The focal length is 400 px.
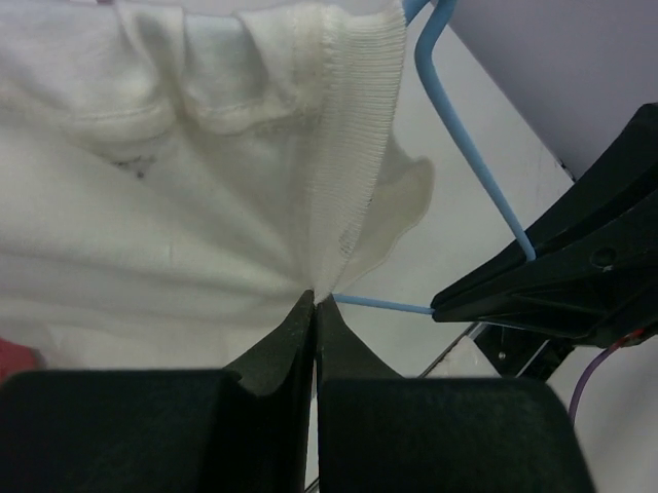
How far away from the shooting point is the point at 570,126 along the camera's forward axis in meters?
0.668

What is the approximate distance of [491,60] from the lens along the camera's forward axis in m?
0.701

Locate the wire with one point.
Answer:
(468, 143)

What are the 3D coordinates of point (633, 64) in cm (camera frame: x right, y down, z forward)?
(41.9, -26.1, 55.7)

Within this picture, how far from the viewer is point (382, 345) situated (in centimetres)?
50.2

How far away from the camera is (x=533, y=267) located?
179 millimetres

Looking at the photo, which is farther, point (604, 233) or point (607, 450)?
point (607, 450)

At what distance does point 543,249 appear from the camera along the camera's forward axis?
180mm

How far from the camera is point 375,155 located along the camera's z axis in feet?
0.504

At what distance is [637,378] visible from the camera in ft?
1.947

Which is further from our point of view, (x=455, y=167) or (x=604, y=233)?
(x=455, y=167)

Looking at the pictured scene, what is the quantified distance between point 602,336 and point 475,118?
52.4 centimetres

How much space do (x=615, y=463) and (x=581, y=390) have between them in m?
0.106

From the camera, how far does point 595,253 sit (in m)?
0.164

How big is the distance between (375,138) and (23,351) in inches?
16.15

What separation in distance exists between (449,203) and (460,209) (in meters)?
0.018

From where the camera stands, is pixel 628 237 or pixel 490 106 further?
pixel 490 106

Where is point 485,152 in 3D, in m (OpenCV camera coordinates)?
(0.238, -0.154, 0.632)
